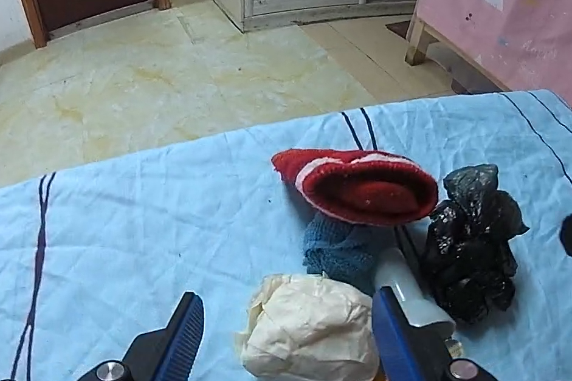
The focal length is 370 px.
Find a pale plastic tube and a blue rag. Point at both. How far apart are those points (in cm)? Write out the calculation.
Pale plastic tube: pixel (411, 298), depth ≈ 14.9 cm
Blue rag: pixel (338, 255), depth ≈ 16.0 cm
Difference in the image plane ≈ 3.5 cm
Depth difference = 16.0 − 14.9 = 1.1 cm
Distance = √(difference in the image plane² + depth difference²) = √(3.5² + 1.1²) = 3.7 cm
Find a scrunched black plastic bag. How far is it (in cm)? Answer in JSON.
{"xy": [472, 255], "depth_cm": 15.0}
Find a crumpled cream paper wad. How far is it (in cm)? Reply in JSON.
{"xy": [313, 340], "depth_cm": 12.5}
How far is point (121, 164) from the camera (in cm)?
21.5
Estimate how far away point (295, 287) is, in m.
0.142
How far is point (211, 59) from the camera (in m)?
1.662
